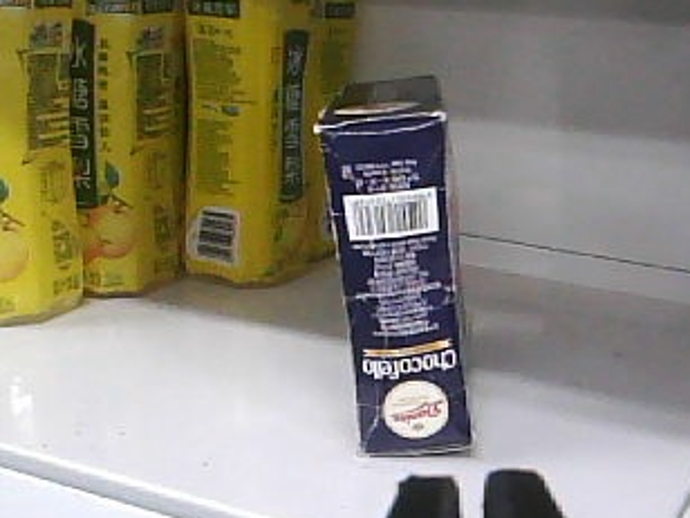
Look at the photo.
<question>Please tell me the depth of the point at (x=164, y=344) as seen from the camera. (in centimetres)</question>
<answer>51.2</answer>
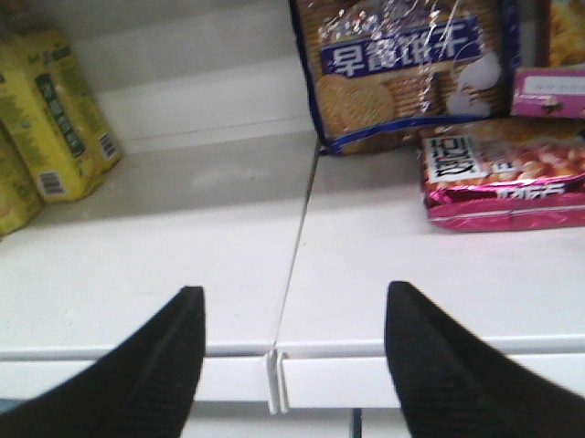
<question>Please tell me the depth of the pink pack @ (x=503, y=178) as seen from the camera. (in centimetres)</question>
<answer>28.1</answer>
